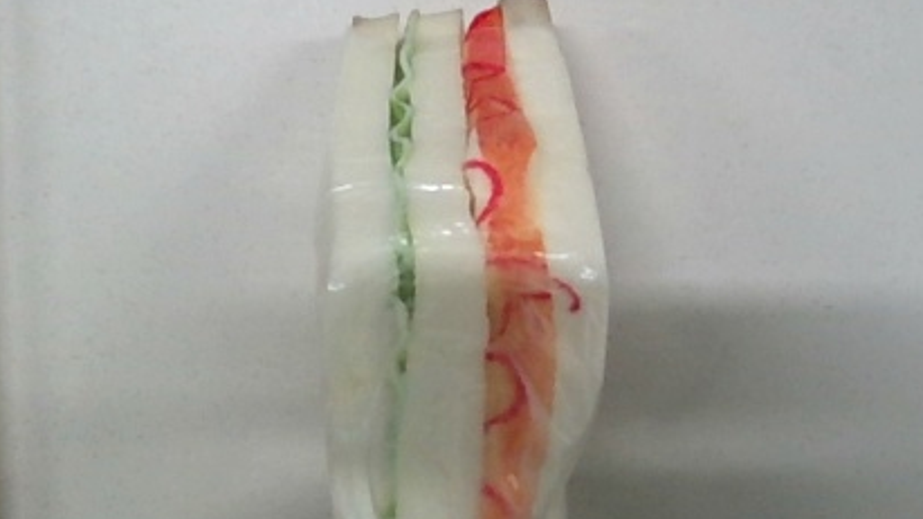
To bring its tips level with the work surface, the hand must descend 7.1 cm.
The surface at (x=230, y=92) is 0.0 cm above the work surface.
